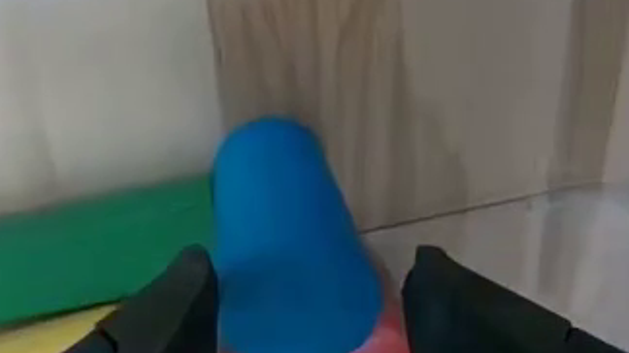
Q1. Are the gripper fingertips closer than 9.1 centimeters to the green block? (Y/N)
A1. Y

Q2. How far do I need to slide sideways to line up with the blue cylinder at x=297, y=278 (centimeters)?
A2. 0.2 centimeters left

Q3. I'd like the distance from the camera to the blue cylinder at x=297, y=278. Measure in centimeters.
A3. 11.0 centimeters

